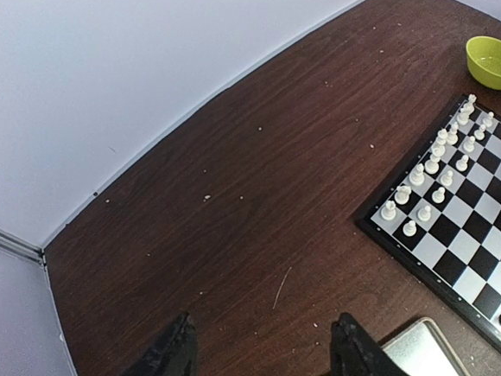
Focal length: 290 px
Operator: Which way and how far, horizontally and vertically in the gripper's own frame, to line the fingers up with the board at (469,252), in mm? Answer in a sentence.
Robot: To line the gripper up with the board at (469,252) in its own frame, it should move 238 millimeters to the right and 104 millimeters down.
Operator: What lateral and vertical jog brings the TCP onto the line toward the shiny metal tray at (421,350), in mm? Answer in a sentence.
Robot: To center the shiny metal tray on the tool axis, the gripper moves 174 millimeters to the right and 189 millimeters down.
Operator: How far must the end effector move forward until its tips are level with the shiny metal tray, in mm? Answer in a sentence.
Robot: The forward offset of the shiny metal tray from the gripper's fingertips along the approach axis is 85 millimeters.
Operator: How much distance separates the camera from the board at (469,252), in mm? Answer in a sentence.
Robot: The board sits 269 millimeters from the camera.
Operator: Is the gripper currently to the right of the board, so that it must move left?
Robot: No
